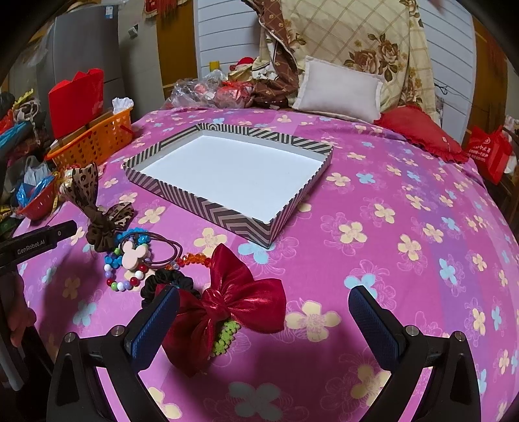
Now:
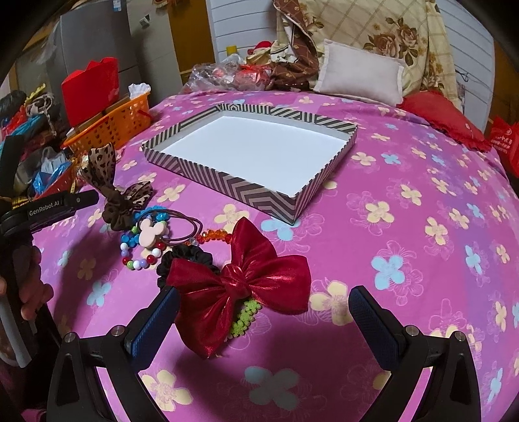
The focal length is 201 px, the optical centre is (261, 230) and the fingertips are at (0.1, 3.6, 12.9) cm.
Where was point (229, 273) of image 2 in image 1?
[209, 296]
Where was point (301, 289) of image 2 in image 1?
[277, 310]
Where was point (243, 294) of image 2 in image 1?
[223, 316]
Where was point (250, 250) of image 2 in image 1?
[228, 275]
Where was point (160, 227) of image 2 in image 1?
[142, 250]
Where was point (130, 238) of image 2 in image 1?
[113, 259]
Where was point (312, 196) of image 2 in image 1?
[287, 220]
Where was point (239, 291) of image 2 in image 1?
[219, 314]
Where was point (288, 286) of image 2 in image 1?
[265, 307]
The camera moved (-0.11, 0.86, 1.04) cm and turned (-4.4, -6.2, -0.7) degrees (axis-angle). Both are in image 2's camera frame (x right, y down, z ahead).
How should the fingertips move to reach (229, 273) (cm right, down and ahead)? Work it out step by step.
In image 1: (209, 296)
Lens distortion: small
With the camera's turn undone = (209, 296) rotated by (4.4, 6.2, 0.7) degrees = (232, 278)
Shift in y = 278 − 273 = 5 px, too small to triangulate
Depth by eye ≈ 13.6 cm
Right of the camera = (x − centre x) × depth / focal length = (229 − 261) × 13.6 / 201 = -2.2 cm
Down from the camera = (y − centre y) × depth / focal length = (273 − 230) × 13.6 / 201 = 2.9 cm
Offset = (right, down, depth) − fingertips = (-2.2, 2.9, 13.6) − (0.1, 3.6, 12.9) = (-2.3, -0.7, 0.7) cm
Is that point where the fingertips would close? maybe
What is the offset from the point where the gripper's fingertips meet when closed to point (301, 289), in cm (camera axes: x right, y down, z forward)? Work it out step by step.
In image 1: (277, 310)
Lens distortion: small
With the camera's turn undone = (277, 310) rotated by (4.4, 6.2, 0.7) degrees = (298, 294)
Shift in y = 294 − 289 = 5 px, too small to triangulate
Depth by eye ≈ 14.4 cm
Right of the camera ≈ 3.0 cm
Down from the camera ≈ 4.4 cm
Offset = (right, down, depth) − fingertips = (3.0, 4.4, 14.4) − (0.1, 3.6, 12.9) = (2.9, 0.8, 1.5) cm
Is that point where the fingertips would close? maybe
